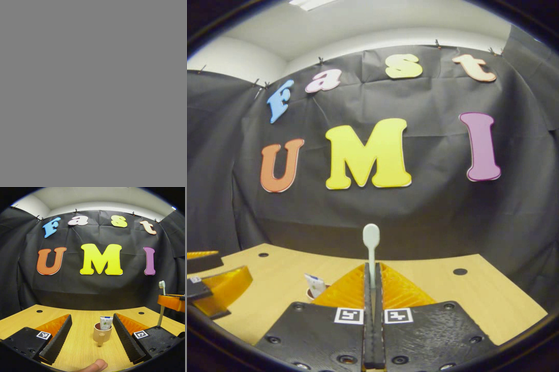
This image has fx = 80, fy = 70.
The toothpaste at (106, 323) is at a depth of 25.5 centimetres.
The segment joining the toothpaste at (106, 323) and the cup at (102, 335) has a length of 5.8 centimetres.
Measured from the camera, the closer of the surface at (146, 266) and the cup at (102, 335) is the cup at (102, 335).
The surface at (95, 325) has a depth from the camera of 27.7 centimetres.
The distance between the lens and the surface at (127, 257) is 63.2 centimetres.
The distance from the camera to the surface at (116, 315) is 13.0 centimetres.
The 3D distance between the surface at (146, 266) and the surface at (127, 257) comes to 20.2 centimetres.
